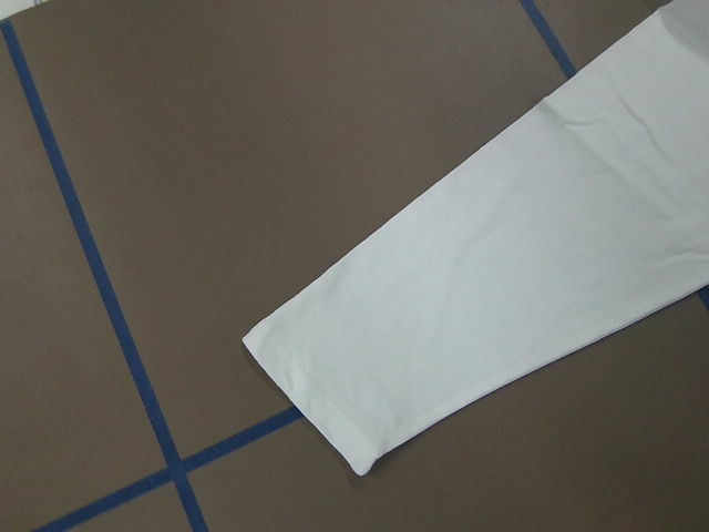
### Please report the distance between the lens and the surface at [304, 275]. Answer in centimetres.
38.7 centimetres

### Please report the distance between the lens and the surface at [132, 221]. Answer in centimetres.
39.6 centimetres

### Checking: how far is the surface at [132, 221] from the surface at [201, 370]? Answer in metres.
0.127 metres

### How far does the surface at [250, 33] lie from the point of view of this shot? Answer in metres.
0.426 metres

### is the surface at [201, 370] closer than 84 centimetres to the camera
yep

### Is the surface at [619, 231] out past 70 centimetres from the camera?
nope

